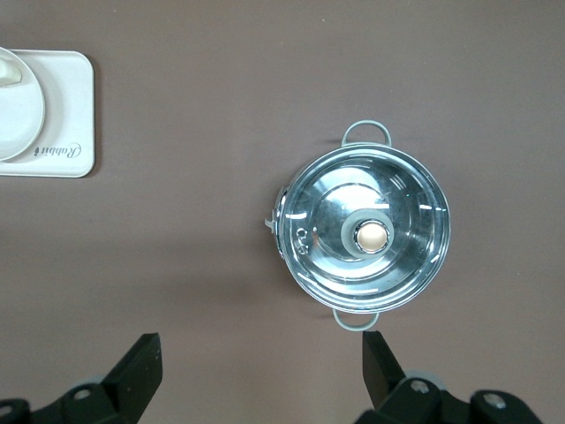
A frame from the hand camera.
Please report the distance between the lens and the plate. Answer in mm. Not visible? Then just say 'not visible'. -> 613
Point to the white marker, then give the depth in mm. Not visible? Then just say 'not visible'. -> not visible
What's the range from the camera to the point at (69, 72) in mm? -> 604
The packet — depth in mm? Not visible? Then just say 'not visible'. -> not visible
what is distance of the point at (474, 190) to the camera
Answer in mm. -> 604
